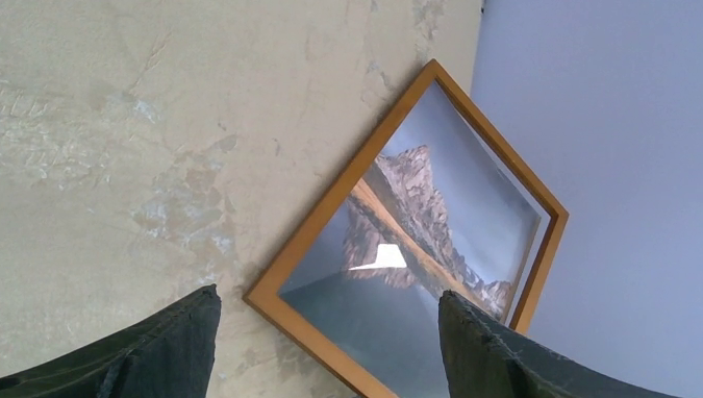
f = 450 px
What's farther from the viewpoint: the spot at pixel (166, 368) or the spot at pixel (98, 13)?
Farther: the spot at pixel (98, 13)
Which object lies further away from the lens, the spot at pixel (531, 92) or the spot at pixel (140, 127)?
The spot at pixel (531, 92), I'd say.
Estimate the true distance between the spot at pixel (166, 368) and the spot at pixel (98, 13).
About 28.6 cm, straight-line.
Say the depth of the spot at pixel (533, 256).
Maybe 70.8 cm.
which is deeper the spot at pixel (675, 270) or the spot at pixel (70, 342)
The spot at pixel (675, 270) is the farther one.
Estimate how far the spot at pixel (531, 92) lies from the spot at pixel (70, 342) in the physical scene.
~80.9 cm
